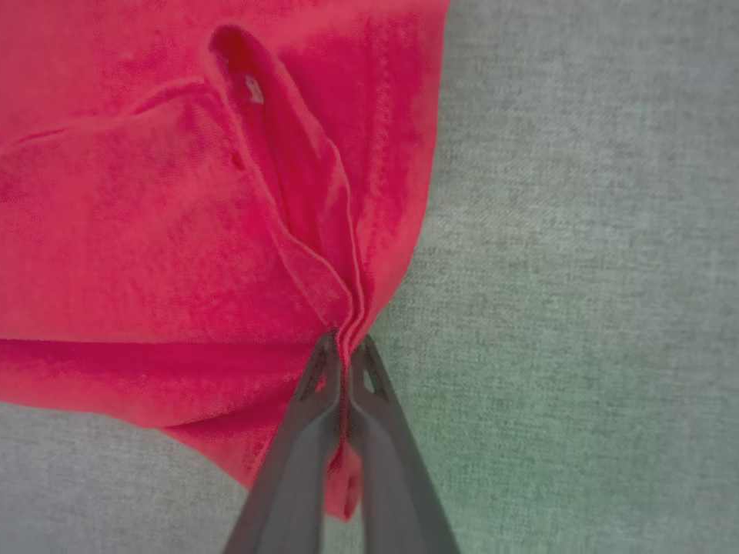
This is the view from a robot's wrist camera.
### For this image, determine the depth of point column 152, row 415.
approximately 9.9 centimetres

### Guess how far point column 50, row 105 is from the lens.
approximately 10.1 centimetres

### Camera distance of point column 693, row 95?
approximately 9.6 centimetres

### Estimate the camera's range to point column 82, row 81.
approximately 10.1 centimetres

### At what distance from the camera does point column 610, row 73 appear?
approximately 9.7 centimetres

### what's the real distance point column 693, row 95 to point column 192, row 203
approximately 12.9 centimetres

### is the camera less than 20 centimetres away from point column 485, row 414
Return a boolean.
true

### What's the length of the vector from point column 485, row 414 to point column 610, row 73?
approximately 9.1 centimetres

